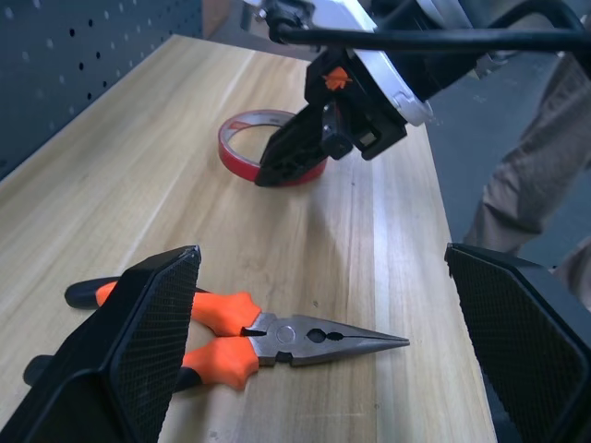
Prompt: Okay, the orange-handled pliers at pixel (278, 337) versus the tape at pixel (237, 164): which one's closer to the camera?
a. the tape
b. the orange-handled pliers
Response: b. the orange-handled pliers

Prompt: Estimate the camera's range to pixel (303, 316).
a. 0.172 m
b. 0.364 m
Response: a. 0.172 m

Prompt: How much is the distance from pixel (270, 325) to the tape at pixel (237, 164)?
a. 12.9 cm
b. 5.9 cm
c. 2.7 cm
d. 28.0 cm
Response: a. 12.9 cm

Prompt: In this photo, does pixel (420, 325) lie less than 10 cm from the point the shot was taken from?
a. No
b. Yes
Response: a. No

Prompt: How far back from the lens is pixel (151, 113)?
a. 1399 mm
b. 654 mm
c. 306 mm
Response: c. 306 mm

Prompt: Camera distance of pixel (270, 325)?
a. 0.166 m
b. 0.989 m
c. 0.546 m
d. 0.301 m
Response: a. 0.166 m

